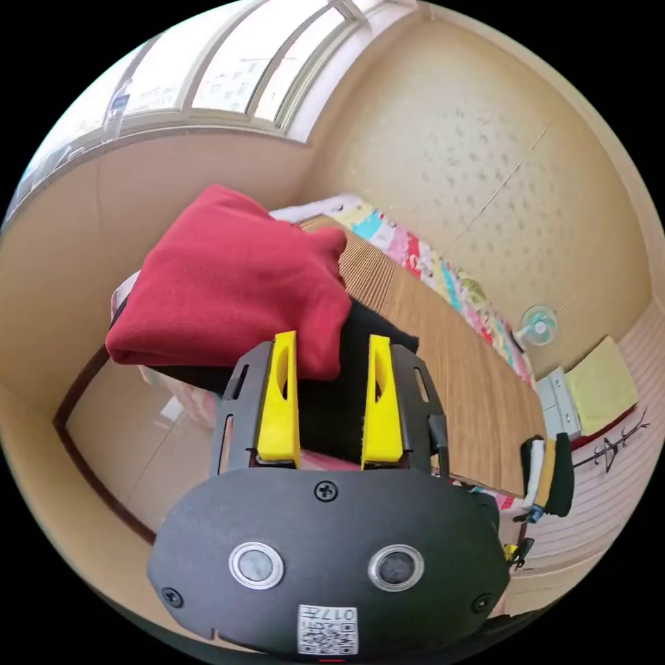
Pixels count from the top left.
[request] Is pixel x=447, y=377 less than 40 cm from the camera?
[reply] no
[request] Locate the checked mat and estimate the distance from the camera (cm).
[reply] I don't see the checked mat anywhere in the frame.
